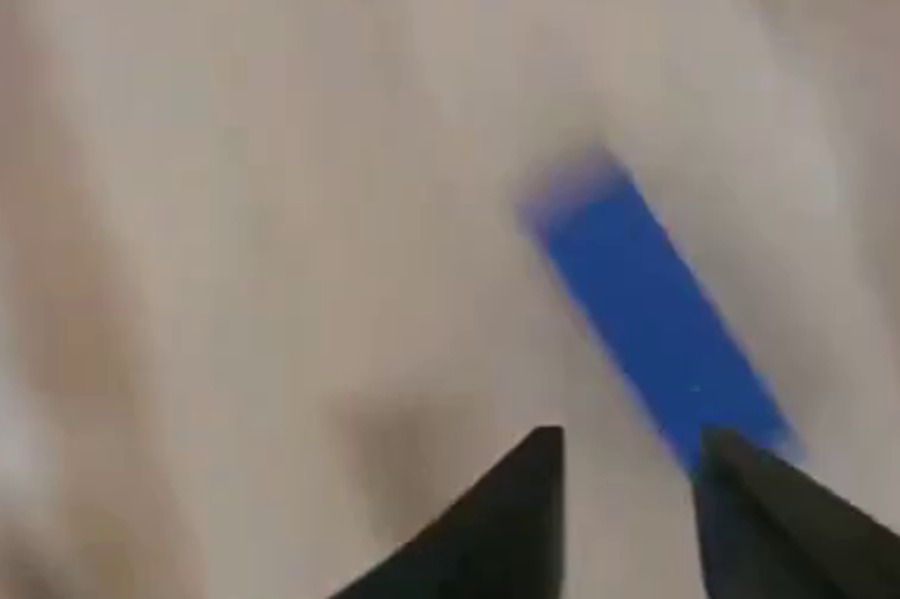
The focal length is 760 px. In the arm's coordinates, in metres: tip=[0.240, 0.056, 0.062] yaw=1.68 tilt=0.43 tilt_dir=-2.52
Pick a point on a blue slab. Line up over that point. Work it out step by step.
Blue slab: at (656, 338)
Spot straight below the gripper: (670, 411)
Gap right in the picture ≈ -0.003 m
Gap up in the picture ≈ 0.016 m
Picture right, in the arm's axes = (cos(yaw), sin(yaw)) = (cos(1.68), sin(1.68)) = (-0.109, 0.994)
Picture up, in the arm's axes = (-sin(yaw), cos(yaw)) = (-0.994, -0.109)
Move = gap right · picture right + gap up · picture up = -0.003 · (-0.109, 0.994) + 0.016 · (-0.994, -0.109) = (-0.016, -0.005) m
New position = tip + move = (0.240, 0.056) + (-0.016, -0.005) = (0.224, 0.051) m
Distance to move = √((-0.016)² + (-0.005)²) = 0.017 m
Lined up already (within 0.02 m)? 0.017 < 0.02, so yes
